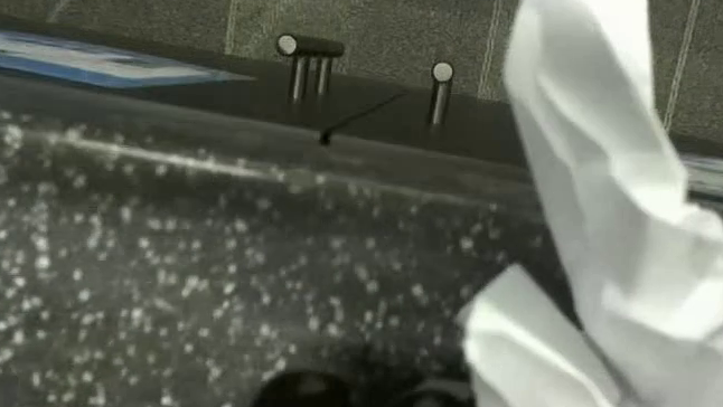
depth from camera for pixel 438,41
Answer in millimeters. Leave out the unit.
993
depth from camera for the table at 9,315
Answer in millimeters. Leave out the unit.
168
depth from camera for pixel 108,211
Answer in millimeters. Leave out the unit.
161
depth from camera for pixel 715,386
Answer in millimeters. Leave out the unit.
118
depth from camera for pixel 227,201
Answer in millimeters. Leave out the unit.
158
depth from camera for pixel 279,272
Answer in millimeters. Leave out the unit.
159
